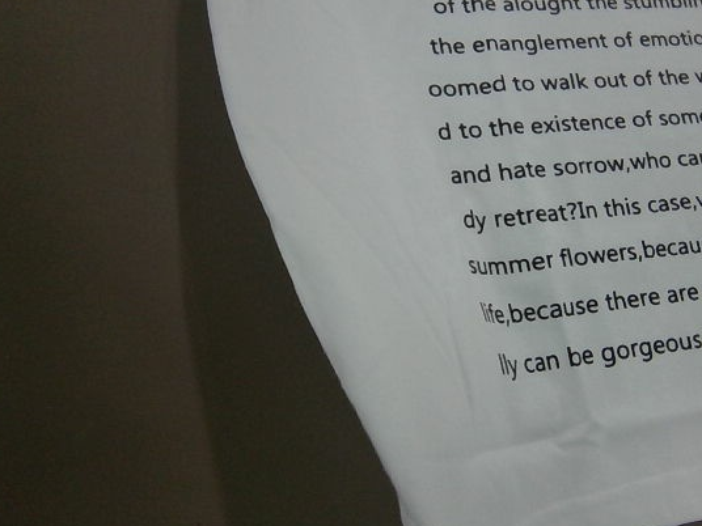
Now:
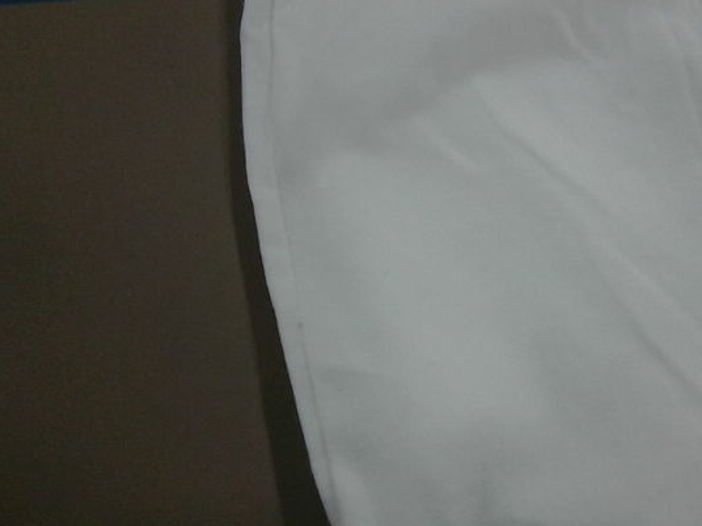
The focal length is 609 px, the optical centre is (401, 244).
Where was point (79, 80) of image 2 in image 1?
out of view
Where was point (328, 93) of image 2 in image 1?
out of view
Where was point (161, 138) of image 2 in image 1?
out of view
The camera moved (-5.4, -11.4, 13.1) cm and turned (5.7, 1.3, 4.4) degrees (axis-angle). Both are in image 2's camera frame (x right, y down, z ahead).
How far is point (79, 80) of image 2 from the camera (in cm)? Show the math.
Match in image 1: out of view, so can't triangulate
Depth by eye ≈ 18.6 cm
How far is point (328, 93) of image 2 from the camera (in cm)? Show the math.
Match in image 1: out of view, so can't triangulate
Depth by eye ≈ 19.8 cm
